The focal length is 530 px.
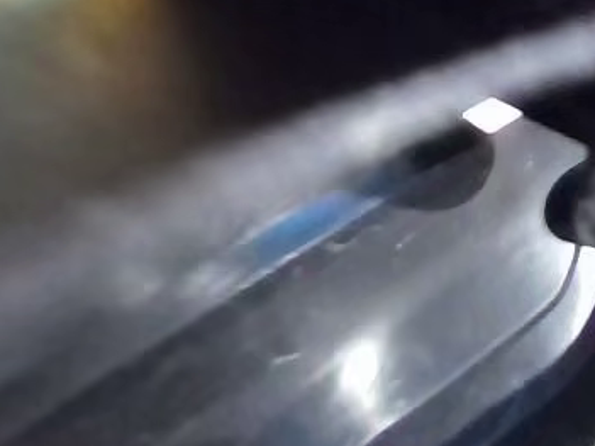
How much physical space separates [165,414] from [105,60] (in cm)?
10.8

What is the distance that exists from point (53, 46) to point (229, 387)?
0.367ft

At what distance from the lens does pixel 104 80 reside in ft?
0.292

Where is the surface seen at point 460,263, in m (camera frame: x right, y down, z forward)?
(0.041, 0.010, 0.128)

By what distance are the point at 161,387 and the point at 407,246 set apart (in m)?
0.082

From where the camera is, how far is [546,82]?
0.245 ft

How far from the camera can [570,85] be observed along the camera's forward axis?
0.224ft

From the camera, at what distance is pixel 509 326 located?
144mm

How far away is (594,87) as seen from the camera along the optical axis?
0.212ft

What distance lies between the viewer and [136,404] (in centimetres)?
15.6

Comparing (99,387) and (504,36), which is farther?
(99,387)

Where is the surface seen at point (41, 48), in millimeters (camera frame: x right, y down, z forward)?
(-40, -28, 88)

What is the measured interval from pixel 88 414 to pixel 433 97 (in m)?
0.122

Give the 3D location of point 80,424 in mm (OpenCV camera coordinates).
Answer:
(-56, 53, 152)

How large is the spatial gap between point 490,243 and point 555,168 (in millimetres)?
26

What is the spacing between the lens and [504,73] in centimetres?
8.4

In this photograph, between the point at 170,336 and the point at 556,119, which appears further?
the point at 170,336

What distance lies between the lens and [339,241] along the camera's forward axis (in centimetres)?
15.8

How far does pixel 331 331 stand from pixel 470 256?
0.062 m

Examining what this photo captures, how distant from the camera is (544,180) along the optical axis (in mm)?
116

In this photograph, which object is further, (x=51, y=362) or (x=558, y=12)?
(x=51, y=362)
